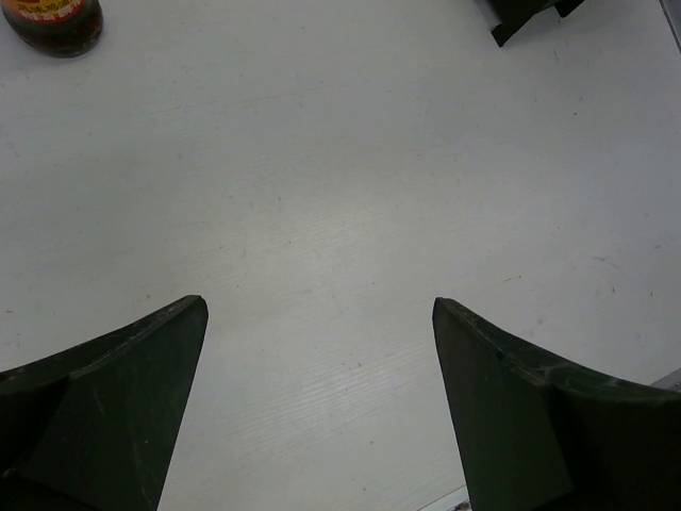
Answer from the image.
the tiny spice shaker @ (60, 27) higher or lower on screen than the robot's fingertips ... higher
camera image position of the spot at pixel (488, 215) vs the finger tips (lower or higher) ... higher
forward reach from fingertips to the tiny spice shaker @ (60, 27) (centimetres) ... 24
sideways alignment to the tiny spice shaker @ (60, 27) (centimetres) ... left 20
